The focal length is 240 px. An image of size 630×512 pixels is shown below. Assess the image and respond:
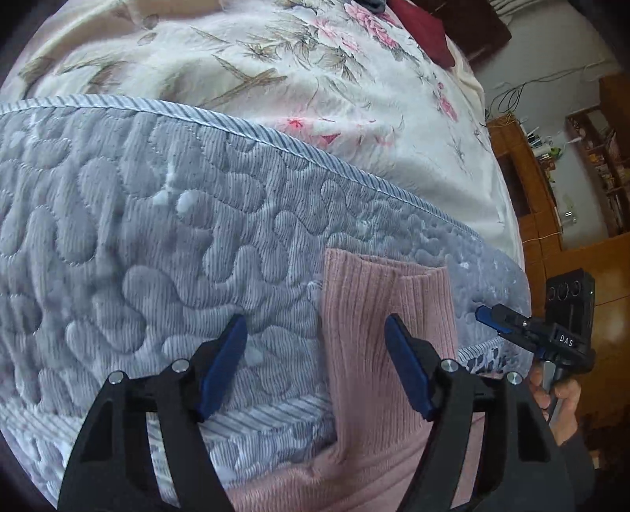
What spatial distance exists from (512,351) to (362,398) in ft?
1.319

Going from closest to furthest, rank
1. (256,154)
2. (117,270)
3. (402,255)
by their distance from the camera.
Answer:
(117,270)
(256,154)
(402,255)

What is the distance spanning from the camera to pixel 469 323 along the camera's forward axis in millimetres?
251

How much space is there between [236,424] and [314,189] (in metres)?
0.141

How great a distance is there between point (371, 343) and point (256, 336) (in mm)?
76

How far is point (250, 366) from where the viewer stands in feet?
0.373

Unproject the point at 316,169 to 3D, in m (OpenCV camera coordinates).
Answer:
(0.000, -0.055, 0.142)

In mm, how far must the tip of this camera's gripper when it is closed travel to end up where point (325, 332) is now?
15

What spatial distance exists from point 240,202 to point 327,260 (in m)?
0.067

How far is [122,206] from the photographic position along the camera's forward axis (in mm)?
70

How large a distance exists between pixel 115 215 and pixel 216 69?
0.097m

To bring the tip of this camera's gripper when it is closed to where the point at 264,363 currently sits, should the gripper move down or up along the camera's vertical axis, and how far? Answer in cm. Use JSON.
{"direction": "down", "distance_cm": 2.1}

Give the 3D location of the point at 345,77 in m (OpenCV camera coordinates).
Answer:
(0.031, -0.194, 0.205)

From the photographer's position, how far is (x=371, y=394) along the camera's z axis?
143mm

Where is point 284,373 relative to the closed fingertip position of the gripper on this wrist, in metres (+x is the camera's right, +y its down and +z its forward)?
(-0.018, 0.030, -0.007)

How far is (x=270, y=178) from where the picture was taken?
12.3cm

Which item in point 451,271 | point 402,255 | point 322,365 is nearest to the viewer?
point 322,365

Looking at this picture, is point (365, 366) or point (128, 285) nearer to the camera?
point (128, 285)

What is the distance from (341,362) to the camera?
0.439ft

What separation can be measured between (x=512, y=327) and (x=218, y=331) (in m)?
0.256

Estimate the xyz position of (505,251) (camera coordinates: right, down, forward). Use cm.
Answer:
(40.3, -1.5, 40.0)

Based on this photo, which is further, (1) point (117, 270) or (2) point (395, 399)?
(2) point (395, 399)

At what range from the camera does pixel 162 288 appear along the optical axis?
3.37 inches

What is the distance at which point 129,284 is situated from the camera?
0.246 feet

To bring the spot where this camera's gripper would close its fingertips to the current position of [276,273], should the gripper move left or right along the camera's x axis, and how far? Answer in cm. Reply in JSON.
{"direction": "left", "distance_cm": 2.2}

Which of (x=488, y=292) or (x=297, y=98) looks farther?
(x=488, y=292)

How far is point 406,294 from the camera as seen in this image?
181 mm
